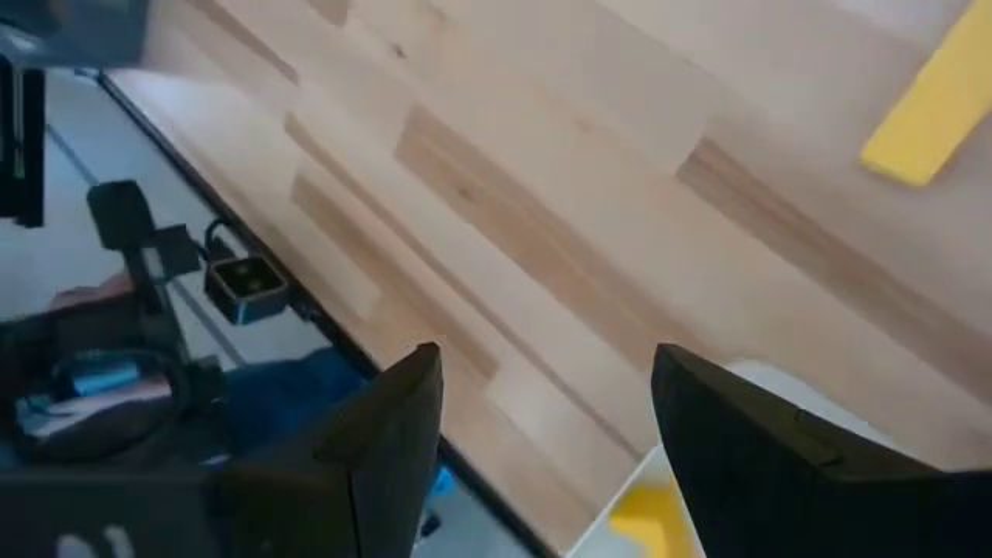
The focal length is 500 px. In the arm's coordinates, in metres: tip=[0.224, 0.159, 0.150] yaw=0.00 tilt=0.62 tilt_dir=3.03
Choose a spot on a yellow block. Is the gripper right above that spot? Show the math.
Yellow block: at (946, 103)
Spot straight below the gripper: (720, 243)
Offset right in the image: about 0.068 m
Offset up in the image: about 0.060 m
Image right, in the arm's axes = (cos(yaw), sin(yaw)) = (cos(0.00), sin(0.00)) = (1.000, 0.000)
Image up, in the arm's axes = (-sin(yaw), cos(yaw)) = (0.000, 1.000)
Move = offset right * image right + offset up * image up = 0.068 * (1.000, 0.000) + 0.060 * (0.000, 1.000) = (0.068, 0.060) m
Target = tip + move = (0.224, 0.159) + (0.068, 0.060) = (0.292, 0.219) m
Length of the move = sqrt(0.068^2 + 0.060^2) = 0.091 m
Lined up (within 0.02 m)? 0.091 >= 0.02, so no
